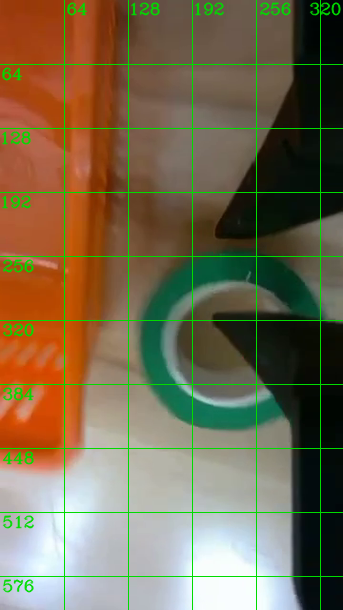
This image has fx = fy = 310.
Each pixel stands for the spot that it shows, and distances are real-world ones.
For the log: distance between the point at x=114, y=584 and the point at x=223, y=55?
234 mm.

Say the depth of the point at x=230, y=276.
98 mm.

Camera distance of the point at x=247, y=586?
148 mm.

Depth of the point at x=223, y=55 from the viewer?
107 mm.

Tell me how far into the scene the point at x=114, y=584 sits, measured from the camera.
150 mm.

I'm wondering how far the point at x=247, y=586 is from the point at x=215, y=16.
241 mm.

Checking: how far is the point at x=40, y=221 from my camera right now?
120 mm.

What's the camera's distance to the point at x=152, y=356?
103 mm.

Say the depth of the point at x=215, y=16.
105 mm.

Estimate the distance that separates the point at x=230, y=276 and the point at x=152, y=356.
36 mm.

